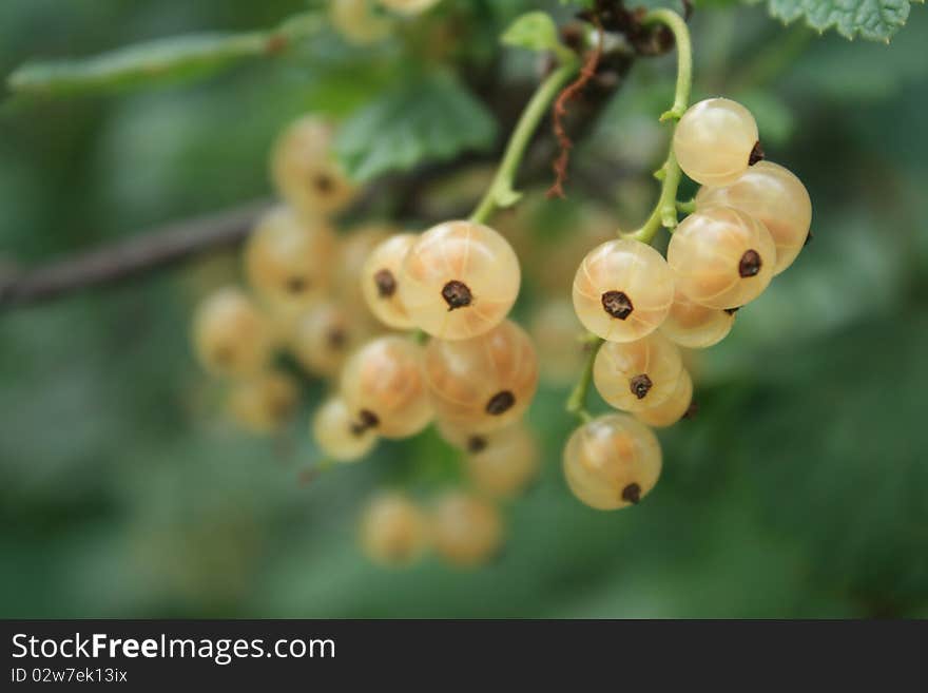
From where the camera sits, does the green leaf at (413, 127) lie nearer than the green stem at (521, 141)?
no
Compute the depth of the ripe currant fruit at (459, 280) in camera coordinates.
11.9 cm
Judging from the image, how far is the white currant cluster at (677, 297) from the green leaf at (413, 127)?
5.2 cm
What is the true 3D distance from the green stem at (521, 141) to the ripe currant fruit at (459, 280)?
1.5 cm
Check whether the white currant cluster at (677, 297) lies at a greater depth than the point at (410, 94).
no
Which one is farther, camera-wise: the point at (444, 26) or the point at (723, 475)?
the point at (723, 475)
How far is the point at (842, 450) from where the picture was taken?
19.0 cm
